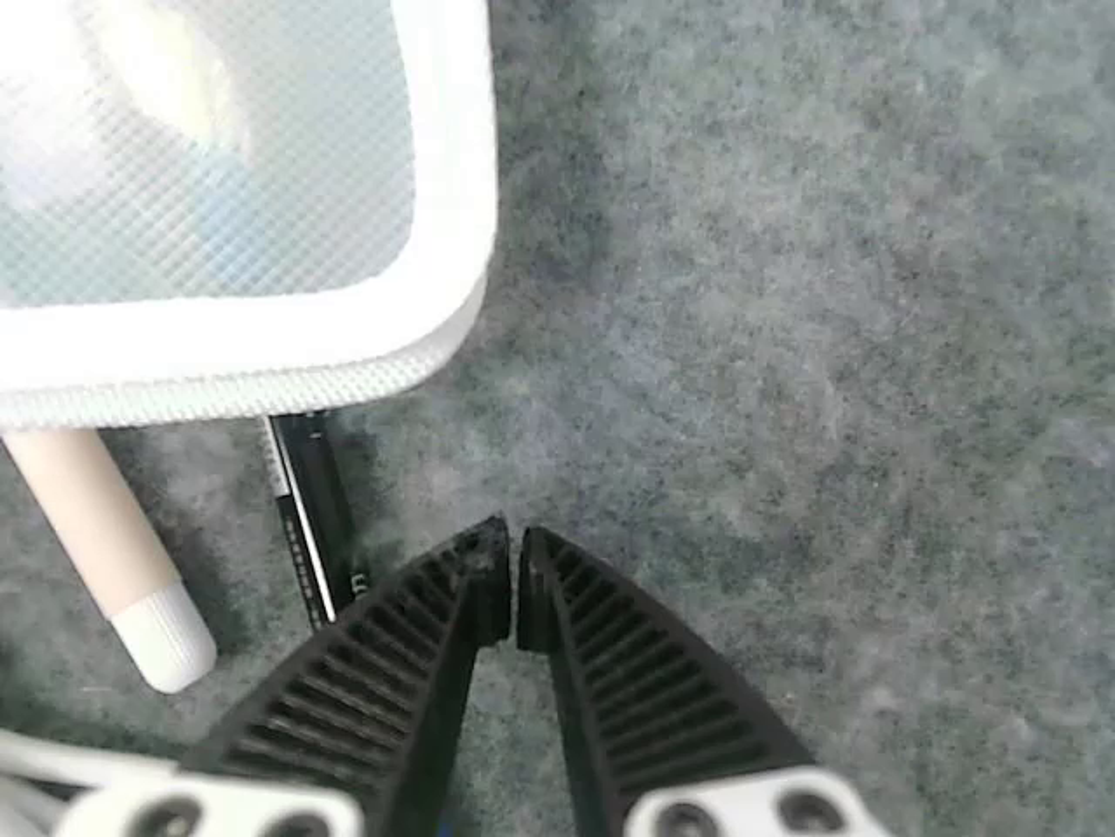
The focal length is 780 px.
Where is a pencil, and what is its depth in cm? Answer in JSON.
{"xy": [317, 515], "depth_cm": 13.0}
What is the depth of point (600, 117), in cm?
14.5
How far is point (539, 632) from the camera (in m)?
0.119
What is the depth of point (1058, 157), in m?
0.150
